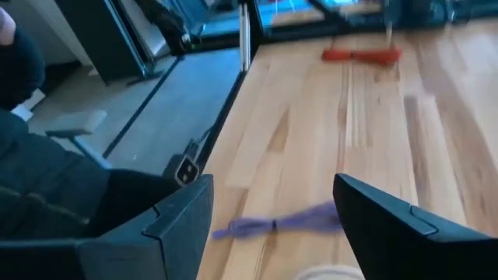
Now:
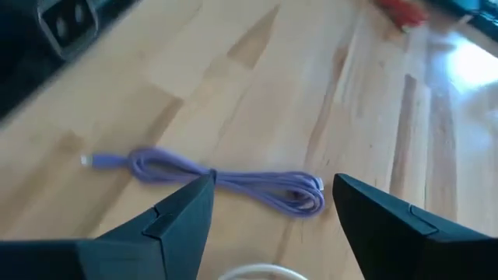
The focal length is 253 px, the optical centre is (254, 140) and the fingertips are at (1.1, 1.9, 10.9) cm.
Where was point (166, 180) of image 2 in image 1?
[250, 233]
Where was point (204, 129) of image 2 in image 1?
[264, 198]
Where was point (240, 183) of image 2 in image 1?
[294, 221]
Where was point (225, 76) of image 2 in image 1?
[268, 163]
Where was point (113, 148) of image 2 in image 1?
[221, 226]
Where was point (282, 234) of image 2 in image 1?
[333, 246]
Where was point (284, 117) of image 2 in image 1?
[312, 171]
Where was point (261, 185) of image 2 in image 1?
[309, 218]
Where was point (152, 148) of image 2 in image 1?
[239, 219]
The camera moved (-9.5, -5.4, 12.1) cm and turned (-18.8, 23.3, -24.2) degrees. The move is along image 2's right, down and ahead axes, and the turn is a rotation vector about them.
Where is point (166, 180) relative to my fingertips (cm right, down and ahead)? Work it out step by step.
In image 1: (250, 233)
Lens distortion: small
Without the rotation = (250, 233) rotated by (18.8, -23.3, 24.2) degrees = (122, 120)
Shift in y = 120 - 180 = -60 px
Pixels from centre = 120 - 140 = -20 px
Depth = (focal length * move down - pixels from centre * move ahead) / shift = (253 * (-5.4) - (-20) * 12.1) / (-60) = (-1366.2 - (-242)) / (-60) = -1124.2 / (-60) = 18.7 cm
Right of the camera = (x - centre x) * depth / focal length = (166 - 254) * 18.7 / 253 = -6.5 cm
Down from the camera = (y - centre y) * depth / focal length = (180 - 140) * 18.7 / 253 = 3.0 cm
Offset = (right, down, depth) - fingertips = (-6.5, 3.0, 18.7) - (1.1, 1.9, 10.9) = (-7.6, 1.1, 7.8) cm
Between the fingers? no
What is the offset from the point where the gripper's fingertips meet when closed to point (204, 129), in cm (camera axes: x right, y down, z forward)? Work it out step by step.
In image 1: (264, 198)
Lens distortion: small
Without the rotation = (264, 198) rotated by (18.8, -23.3, 24.2) degrees = (151, 92)
Shift in x = 151 - 204 = -53 px
Pixels from centre = 151 - 254 = -103 px
Depth = (focal length * move right - pixels from centre * move ahead) / shift = (253 * (-9.5) - (-103) * 12.1) / (-53) = (-2403.5 - (-1246.3)) / (-53) = -1157.2 / (-53) = 21.8 cm
Right of the camera = (x - centre x) * depth / focal length = (204 - 254) * 21.8 / 253 = -4.3 cm
Down from the camera = (y - centre y) * depth / focal length = (129 - 140) * 21.8 / 253 = -0.9 cm
Offset = (right, down, depth) - fingertips = (-4.3, -0.9, 21.8) - (1.1, 1.9, 10.9) = (-5.4, -2.8, 10.9) cm
Between the fingers? no
